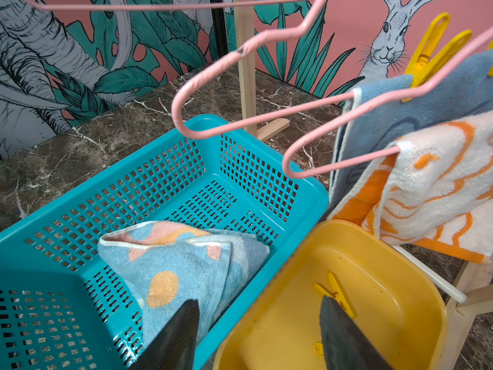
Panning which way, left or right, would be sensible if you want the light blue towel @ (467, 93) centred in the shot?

Right

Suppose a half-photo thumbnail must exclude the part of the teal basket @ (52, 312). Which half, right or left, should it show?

Right

